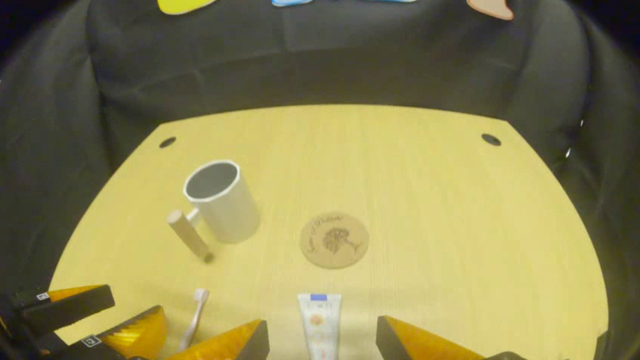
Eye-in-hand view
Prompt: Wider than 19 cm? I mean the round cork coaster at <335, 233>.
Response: No.

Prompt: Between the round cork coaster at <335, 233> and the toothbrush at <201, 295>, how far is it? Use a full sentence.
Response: The vector from the toothbrush at <201, 295> to the round cork coaster at <335, 233> has a length of 20.7 cm.

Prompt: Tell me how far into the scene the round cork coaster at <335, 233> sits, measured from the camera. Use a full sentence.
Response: Looking through the camera, the round cork coaster at <335, 233> is about 33.2 cm away.

